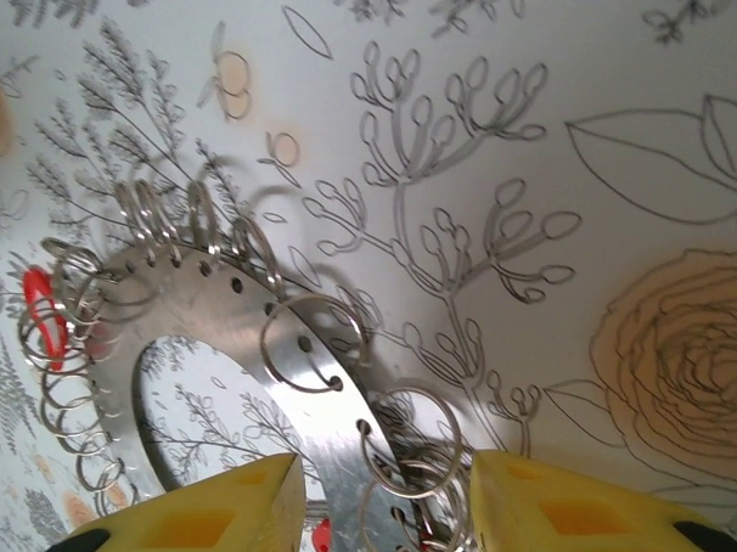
Question: If the column index for the wallpaper @ x=522, y=181 were accidentally copied from the red-tagged key @ x=35, y=282, would it be too large or too small, with columns numbered left to right?
A) too large
B) too small
Answer: B

Question: Suppose the red-tagged key @ x=35, y=282 and the wallpaper @ x=522, y=181 were aligned directly in front of the lens, one behind the other. Which would hide the other, the red-tagged key @ x=35, y=282 or the wallpaper @ x=522, y=181?
A) the red-tagged key
B) the wallpaper
Answer: B

Question: To slide the red-tagged key @ x=35, y=282 to the horizontal centre of the photo, which way should it move, right or left?
A) right
B) left
Answer: A

